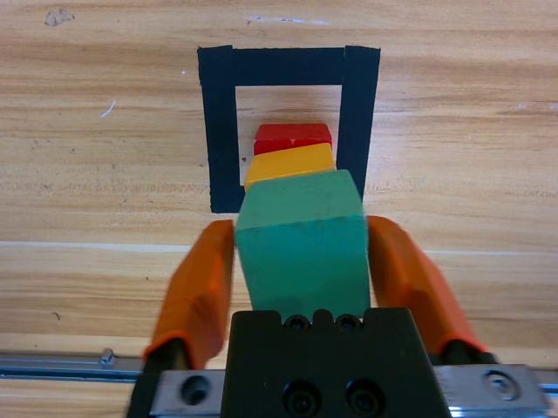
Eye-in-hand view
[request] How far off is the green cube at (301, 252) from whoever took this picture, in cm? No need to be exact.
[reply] 11 cm
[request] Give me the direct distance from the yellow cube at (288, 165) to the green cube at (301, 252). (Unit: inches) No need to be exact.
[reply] 2 in
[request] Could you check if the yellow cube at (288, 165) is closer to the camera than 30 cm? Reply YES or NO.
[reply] YES
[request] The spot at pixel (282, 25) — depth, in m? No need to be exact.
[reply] 0.19 m
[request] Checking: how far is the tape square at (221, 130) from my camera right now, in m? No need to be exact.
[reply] 0.21 m
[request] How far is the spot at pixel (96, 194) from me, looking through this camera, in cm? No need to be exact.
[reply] 23 cm
